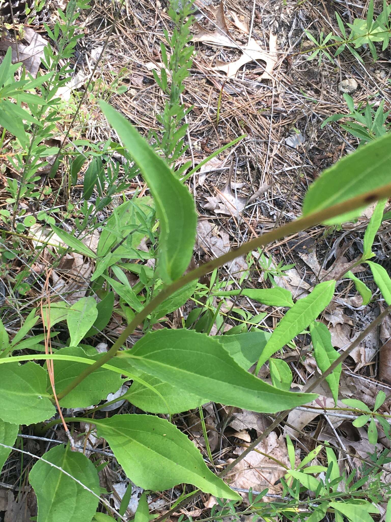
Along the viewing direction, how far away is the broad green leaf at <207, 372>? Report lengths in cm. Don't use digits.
Twenty-seven centimetres

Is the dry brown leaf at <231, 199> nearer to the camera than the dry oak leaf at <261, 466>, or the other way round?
The dry oak leaf

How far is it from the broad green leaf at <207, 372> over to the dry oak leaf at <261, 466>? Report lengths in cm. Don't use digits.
Twenty-five centimetres

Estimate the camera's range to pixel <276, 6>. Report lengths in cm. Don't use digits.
Seventy-three centimetres

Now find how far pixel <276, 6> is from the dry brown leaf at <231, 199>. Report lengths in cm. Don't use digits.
Thirty-four centimetres

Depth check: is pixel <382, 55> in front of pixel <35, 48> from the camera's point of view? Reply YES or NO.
NO

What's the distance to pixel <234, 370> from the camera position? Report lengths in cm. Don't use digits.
Twenty-six centimetres

